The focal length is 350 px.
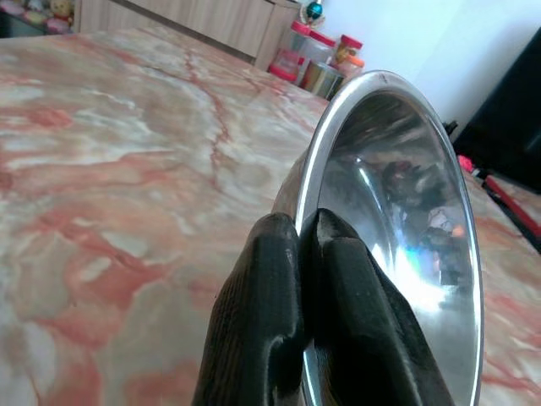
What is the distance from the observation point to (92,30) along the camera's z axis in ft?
3.443

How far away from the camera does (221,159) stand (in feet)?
1.348

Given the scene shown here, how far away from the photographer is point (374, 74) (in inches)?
5.07

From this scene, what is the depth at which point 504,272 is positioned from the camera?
487mm

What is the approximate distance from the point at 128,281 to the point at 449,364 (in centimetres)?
20.2

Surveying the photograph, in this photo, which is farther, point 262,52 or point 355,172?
point 262,52

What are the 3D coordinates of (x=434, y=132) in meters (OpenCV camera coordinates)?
(0.087, -0.038, 0.180)

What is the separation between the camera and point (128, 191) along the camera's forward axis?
0.983 feet

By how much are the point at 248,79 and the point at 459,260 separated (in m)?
0.662

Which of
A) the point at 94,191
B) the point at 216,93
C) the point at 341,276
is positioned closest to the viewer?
the point at 341,276

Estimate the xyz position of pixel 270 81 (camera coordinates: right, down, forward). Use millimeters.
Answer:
(-4, -298, 838)

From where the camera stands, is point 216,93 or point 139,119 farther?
point 216,93

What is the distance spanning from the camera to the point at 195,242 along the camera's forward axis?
0.282 meters

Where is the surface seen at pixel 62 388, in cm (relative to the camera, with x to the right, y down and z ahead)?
(-10.2, 9.0, 16.6)

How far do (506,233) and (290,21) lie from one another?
969 mm

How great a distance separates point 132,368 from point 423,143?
201mm

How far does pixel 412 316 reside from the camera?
66 millimetres

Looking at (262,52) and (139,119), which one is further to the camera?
(262,52)

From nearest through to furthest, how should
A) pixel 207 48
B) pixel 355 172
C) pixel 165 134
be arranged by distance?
pixel 355 172 < pixel 165 134 < pixel 207 48

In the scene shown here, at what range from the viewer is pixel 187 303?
23.2 centimetres

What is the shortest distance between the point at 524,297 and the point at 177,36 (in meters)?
0.863

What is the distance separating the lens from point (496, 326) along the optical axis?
0.364 m

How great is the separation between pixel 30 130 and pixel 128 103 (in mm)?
141
